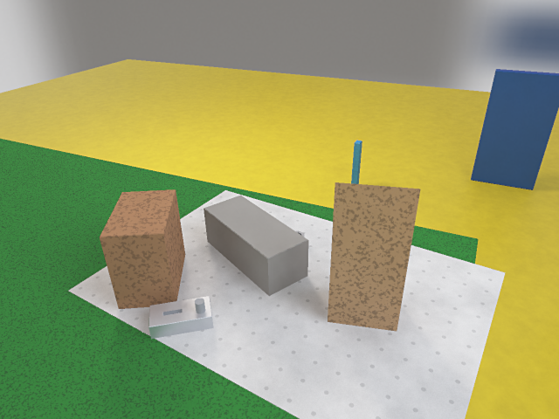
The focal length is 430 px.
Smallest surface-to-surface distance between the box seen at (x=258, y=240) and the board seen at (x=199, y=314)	6.0 centimeters
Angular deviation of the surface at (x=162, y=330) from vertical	0 degrees
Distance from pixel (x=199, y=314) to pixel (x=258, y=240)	10.6 centimeters
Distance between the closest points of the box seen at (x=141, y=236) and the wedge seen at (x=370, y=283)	16.7 centimeters
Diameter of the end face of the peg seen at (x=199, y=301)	1.0 centimeters
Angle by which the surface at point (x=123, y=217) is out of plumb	90 degrees
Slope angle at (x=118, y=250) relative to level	90 degrees
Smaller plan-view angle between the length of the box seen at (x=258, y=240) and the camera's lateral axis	52 degrees
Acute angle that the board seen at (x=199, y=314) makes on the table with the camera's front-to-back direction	78 degrees
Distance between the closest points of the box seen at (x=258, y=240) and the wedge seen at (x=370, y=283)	3.7 centimeters
